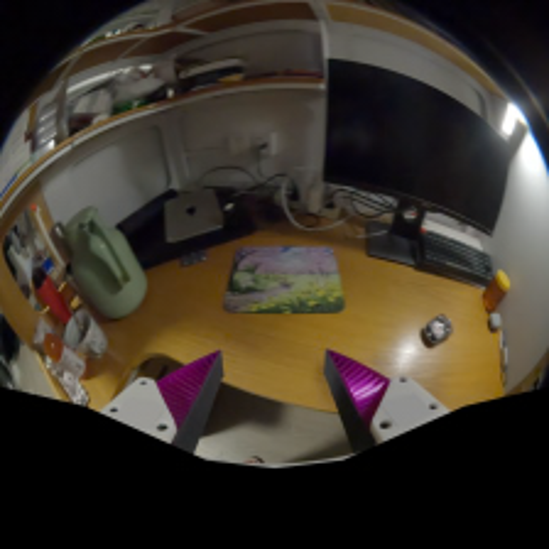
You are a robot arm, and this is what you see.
| pixel (x=126, y=324) observed depth | 0.426 m |
| pixel of the large dark monitor | (x=405, y=136) |
